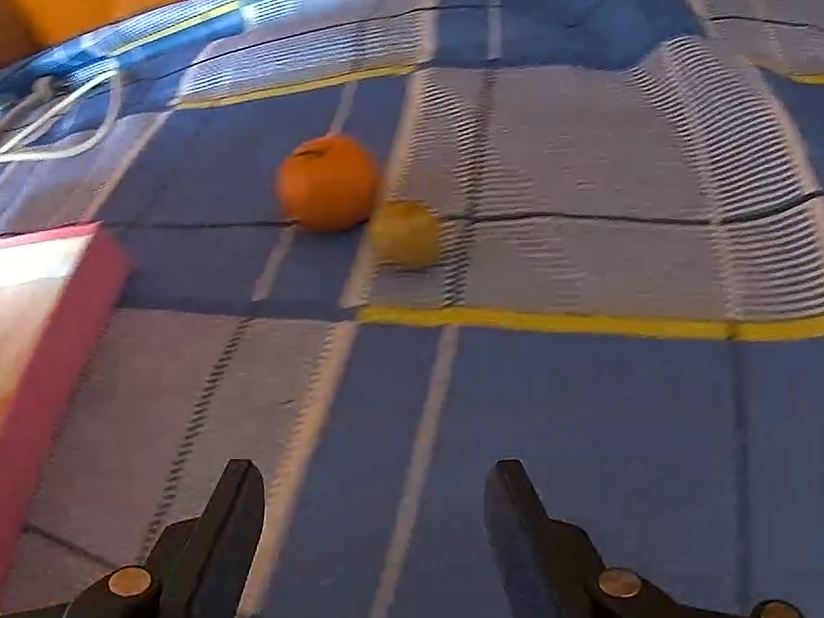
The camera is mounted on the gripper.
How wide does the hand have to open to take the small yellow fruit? Just about 2.5 cm.
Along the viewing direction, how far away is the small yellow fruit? It's about 19.3 cm away.
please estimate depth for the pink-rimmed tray The pink-rimmed tray sits about 20.1 cm away.
